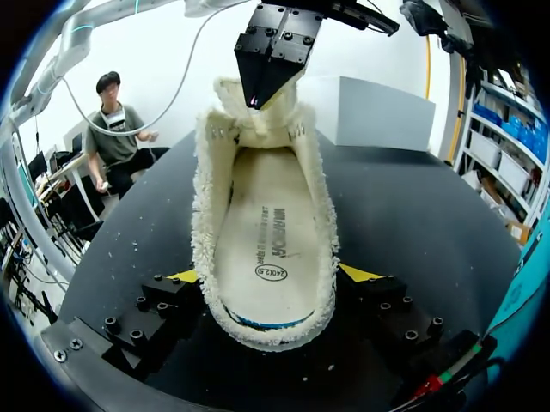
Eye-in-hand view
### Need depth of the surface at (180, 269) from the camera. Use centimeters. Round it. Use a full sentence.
Looking through the camera, the surface at (180, 269) is about 13 cm away.

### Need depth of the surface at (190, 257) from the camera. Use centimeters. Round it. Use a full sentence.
Looking through the camera, the surface at (190, 257) is about 14 cm away.

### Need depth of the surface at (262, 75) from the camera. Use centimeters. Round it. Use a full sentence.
Looking through the camera, the surface at (262, 75) is about 9 cm away.

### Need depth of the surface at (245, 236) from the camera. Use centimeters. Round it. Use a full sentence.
Looking through the camera, the surface at (245, 236) is about 12 cm away.

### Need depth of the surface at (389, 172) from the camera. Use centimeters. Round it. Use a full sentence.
Looking through the camera, the surface at (389, 172) is about 25 cm away.

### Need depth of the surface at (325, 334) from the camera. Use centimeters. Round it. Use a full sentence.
Looking through the camera, the surface at (325, 334) is about 9 cm away.

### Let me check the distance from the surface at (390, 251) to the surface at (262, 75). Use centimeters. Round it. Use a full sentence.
Going straight from the surface at (390, 251) to the surface at (262, 75) covers 17 cm.

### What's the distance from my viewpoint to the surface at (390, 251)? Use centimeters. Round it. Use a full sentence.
Measured from the camera, the surface at (390, 251) is 13 cm away.

